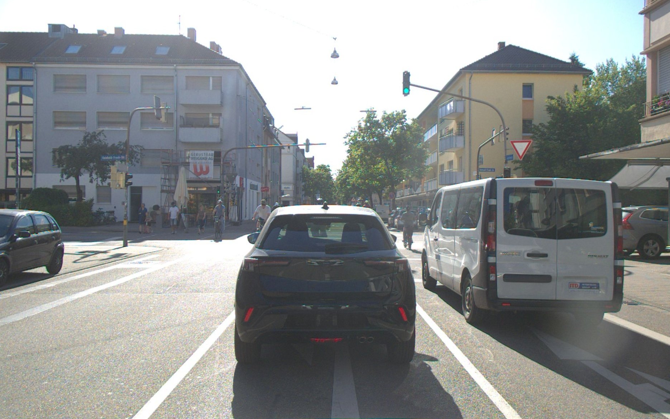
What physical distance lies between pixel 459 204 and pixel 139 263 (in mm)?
10637

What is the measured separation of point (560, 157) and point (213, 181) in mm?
26321

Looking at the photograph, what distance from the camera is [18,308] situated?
360 inches

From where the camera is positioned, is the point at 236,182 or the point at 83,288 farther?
the point at 236,182

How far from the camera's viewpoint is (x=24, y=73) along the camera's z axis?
162ft

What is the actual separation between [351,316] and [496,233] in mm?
2716

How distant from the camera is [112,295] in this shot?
34.6ft

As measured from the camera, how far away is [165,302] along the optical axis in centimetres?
953

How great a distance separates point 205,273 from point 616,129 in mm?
32859

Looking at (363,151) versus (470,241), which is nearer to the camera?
(470,241)

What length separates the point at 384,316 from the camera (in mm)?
5409

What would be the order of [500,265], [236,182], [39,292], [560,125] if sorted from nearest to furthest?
[500,265]
[39,292]
[560,125]
[236,182]

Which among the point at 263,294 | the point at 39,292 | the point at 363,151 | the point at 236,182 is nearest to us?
the point at 263,294

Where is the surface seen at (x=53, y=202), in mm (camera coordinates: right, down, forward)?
(-19746, -461, 41046)

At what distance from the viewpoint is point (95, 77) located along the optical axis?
46669mm

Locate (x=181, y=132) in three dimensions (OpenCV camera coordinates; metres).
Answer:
(-11.94, -5.75, 45.43)

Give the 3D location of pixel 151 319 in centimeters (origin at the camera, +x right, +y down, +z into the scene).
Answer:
(-254, 145, 810)

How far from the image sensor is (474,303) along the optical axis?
7775mm

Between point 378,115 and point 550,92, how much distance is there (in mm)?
16808

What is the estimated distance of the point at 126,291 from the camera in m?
11.0

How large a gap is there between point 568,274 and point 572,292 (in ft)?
0.73

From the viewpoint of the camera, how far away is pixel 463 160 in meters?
47.8

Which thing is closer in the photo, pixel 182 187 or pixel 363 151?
pixel 182 187
